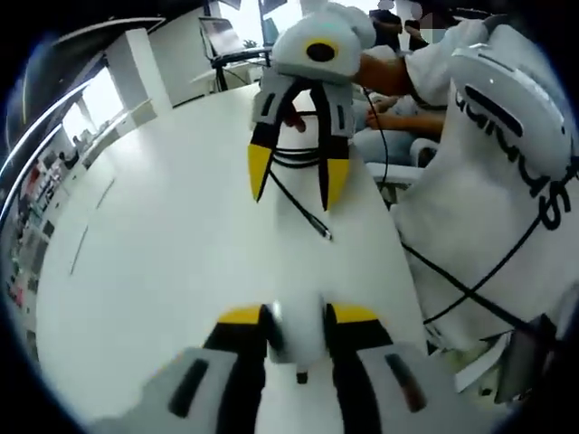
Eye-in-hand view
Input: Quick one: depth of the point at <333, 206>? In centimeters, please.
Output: 18.8 cm
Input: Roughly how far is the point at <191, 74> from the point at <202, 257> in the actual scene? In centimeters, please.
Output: 522.5 cm
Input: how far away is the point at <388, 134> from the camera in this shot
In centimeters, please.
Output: 62.2 cm
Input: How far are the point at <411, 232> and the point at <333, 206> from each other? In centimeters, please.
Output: 21.9 cm
